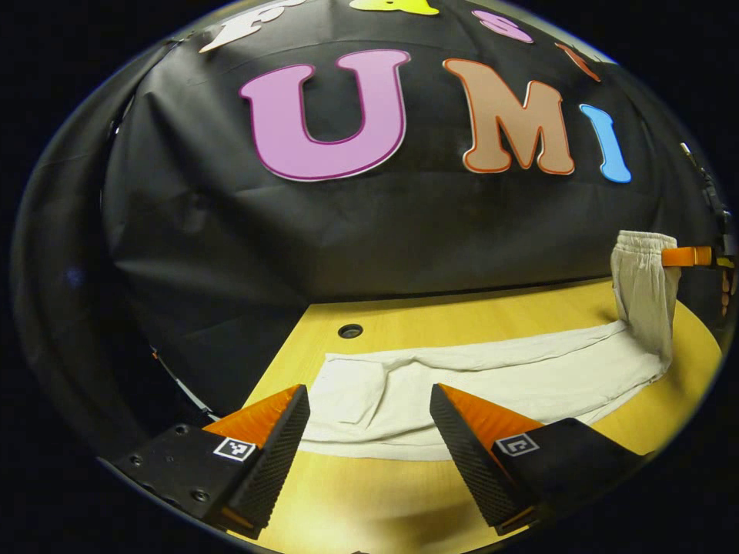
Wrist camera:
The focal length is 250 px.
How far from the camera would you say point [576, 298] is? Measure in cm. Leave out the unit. 49.3
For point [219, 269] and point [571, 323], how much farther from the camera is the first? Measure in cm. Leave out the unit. 10.3
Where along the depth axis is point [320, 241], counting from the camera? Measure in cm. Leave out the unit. 48.4
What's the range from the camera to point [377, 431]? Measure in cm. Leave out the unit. 24.2
